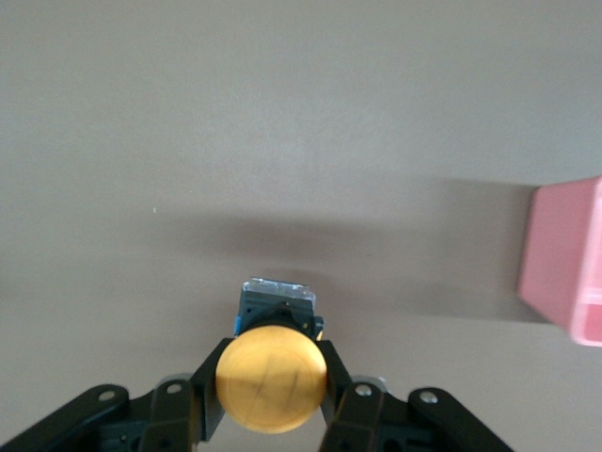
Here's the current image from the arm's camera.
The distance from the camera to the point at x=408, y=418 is 10.4 cm.
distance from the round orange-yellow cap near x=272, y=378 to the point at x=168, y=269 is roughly 19.2 cm
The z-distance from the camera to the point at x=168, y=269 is 28.8 cm.
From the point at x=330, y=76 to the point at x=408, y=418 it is 24.0 cm.
